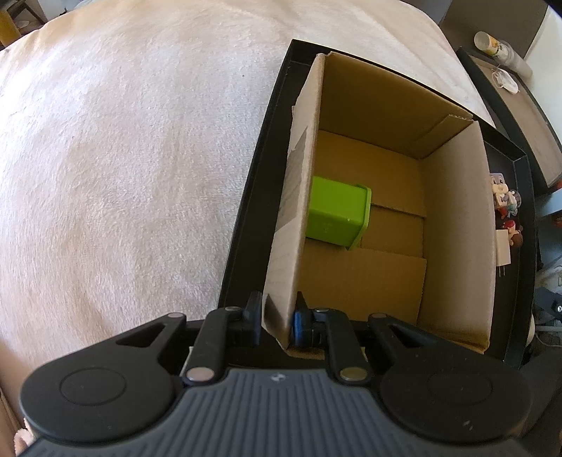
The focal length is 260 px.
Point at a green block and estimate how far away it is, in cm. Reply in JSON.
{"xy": [337, 214], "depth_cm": 17.9}
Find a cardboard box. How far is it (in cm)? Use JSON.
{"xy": [457, 229], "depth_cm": 18.4}
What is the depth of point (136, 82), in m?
0.237
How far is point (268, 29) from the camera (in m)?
0.280
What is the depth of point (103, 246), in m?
0.197
